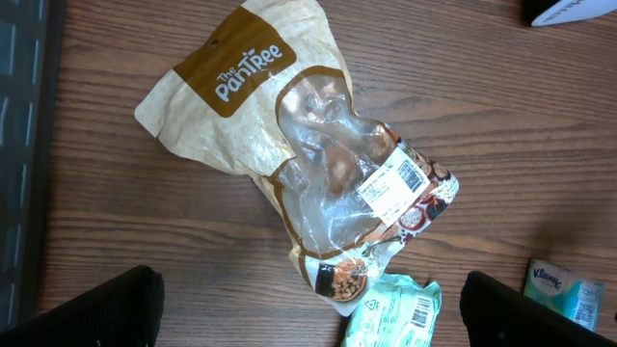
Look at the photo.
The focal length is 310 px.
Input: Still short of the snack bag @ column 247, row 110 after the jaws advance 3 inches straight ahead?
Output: yes
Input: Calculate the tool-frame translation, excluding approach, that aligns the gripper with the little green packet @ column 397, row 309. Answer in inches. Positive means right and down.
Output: [+2.9, +5.6]
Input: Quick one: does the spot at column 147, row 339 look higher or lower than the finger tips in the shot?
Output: lower
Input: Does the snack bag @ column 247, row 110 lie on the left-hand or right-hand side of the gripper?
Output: left
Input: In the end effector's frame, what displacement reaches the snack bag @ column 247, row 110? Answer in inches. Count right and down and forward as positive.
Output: [-1.5, -0.8, +4.9]
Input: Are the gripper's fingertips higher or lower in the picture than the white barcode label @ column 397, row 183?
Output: lower
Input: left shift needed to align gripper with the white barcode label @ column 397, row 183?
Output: no
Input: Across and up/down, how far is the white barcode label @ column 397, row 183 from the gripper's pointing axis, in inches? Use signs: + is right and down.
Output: [+2.6, +1.4]
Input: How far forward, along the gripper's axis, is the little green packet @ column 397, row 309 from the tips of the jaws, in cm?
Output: 11.2
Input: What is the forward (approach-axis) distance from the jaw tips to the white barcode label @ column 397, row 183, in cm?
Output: 13.5
